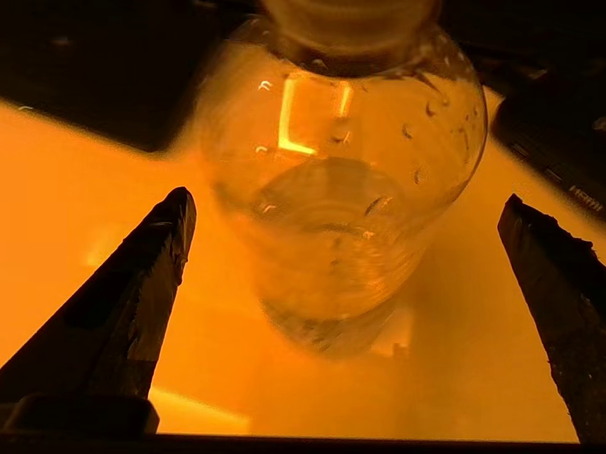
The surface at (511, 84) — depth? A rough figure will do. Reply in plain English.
0.24 metres.

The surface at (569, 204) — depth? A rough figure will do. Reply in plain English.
0.22 metres.

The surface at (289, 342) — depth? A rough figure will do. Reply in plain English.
0.21 metres.

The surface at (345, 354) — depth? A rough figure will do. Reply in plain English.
0.20 metres.

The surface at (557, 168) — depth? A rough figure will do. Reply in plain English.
0.22 metres.

